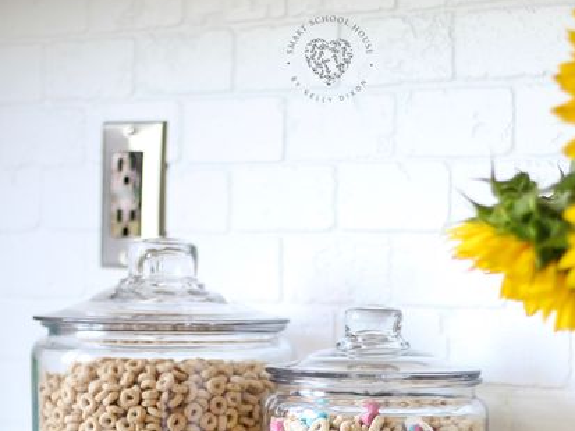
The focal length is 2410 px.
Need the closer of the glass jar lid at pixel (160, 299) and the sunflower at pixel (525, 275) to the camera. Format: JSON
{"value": "sunflower"}
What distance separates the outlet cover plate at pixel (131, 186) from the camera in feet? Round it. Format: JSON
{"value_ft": 6}
